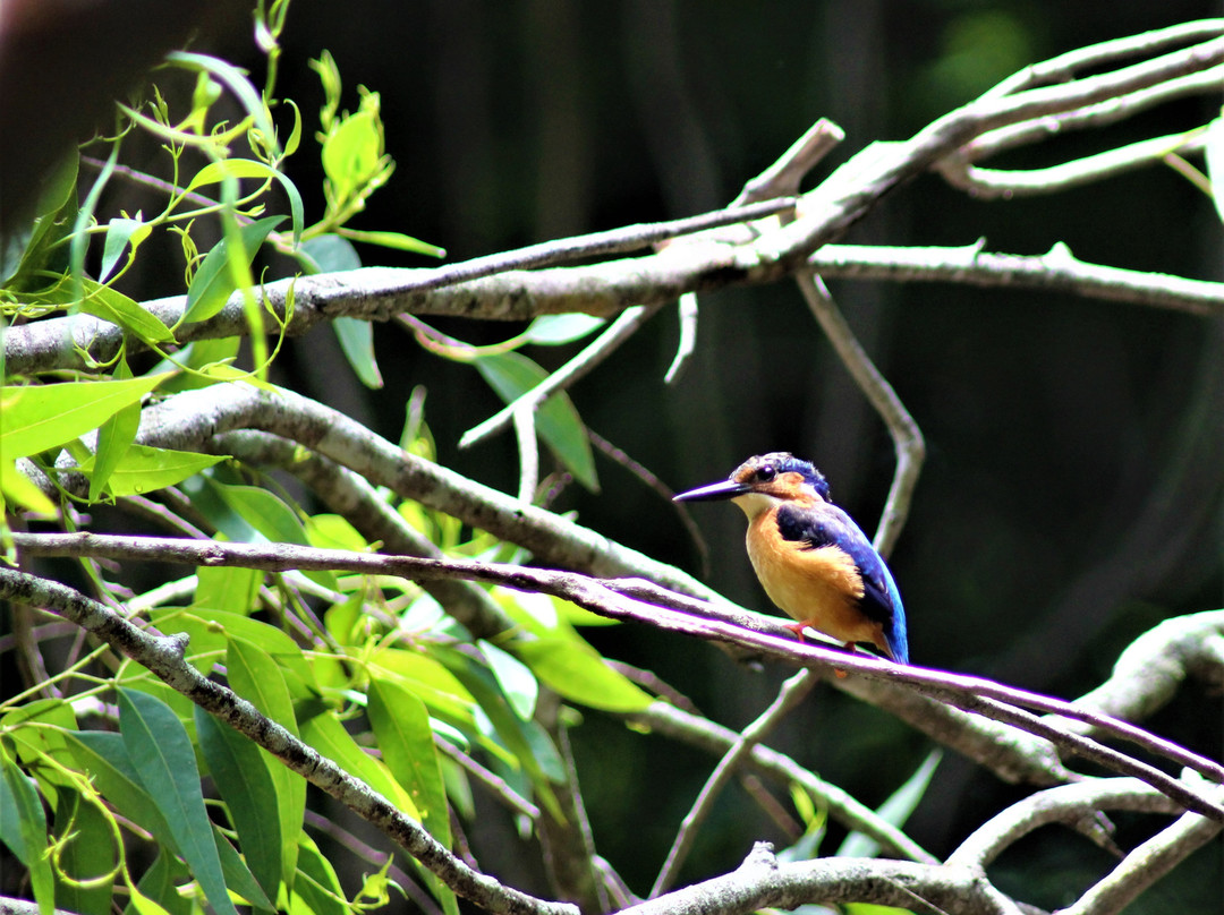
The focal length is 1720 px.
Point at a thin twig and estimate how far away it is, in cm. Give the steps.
Location: (600, 242)
Opposite edges: (416, 287), (791, 202)
Span in pixels = √((791 − 416)² + (287 − 202)²) = 385 px
Physical span ≈ 12.6 cm
Depth = focal length × physical span / span in pixels = 1720 × 12.6 / 385 = 56.3 cm
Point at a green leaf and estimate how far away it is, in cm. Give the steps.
Location: (279, 710)
Opposite edges: (247, 641), (291, 879)
Span in pixels = √((291 − 247)² + (879 − 641)²) = 242 px
Physical span ≈ 7.4 cm
Depth = focal length × physical span / span in pixels = 1720 × 7.4 / 242 = 52.6 cm
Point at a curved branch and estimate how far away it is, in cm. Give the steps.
Location: (878, 402)
Opposite edges: (810, 273), (903, 524)
Span in pixels = √((903 − 810)² + (524 − 273)²) = 268 px
Physical span ≈ 11.4 cm
Depth = focal length × physical span / span in pixels = 1720 × 11.4 / 268 = 73.2 cm
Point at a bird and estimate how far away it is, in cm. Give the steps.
Location: (813, 554)
Opposite edges: (739, 467), (906, 661)
Span in pixels = √((906 − 739)² + (661 − 467)²) = 256 px
Physical span ≈ 9.9 cm
Depth = focal length × physical span / span in pixels = 1720 × 9.9 / 256 = 66.5 cm
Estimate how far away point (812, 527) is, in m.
0.67
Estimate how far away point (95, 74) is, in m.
0.33
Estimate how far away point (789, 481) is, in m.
0.72
